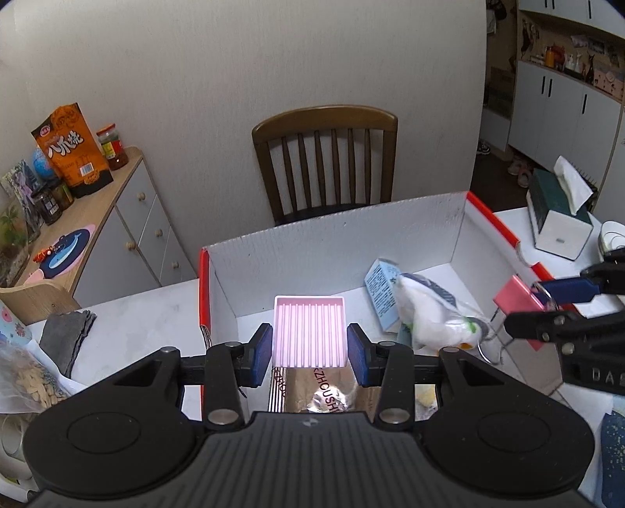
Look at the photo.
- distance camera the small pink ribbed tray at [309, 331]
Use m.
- 0.158 meters
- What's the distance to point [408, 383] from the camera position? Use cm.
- 7.4 centimeters
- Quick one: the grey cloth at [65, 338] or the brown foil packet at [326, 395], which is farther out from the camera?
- the grey cloth
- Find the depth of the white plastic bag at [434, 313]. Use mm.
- 194 millimeters
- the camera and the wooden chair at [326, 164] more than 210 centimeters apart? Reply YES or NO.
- NO
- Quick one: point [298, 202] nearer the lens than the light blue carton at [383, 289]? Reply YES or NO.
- NO
